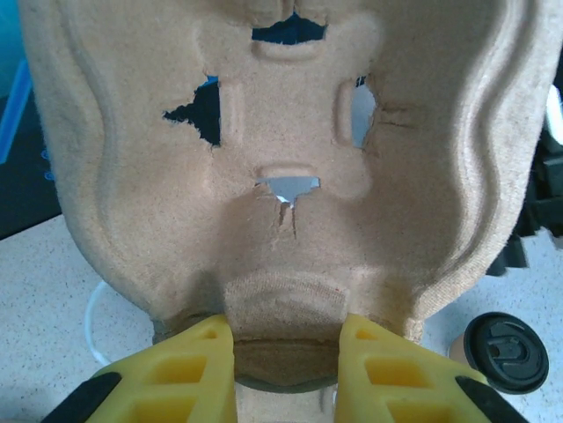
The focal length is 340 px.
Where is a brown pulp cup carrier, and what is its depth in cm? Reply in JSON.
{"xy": [281, 158], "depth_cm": 11.4}
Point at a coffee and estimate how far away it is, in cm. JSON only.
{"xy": [507, 352], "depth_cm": 38.3}
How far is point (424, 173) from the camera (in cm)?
8.5
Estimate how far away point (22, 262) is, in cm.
55.1
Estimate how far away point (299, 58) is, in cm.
10.6
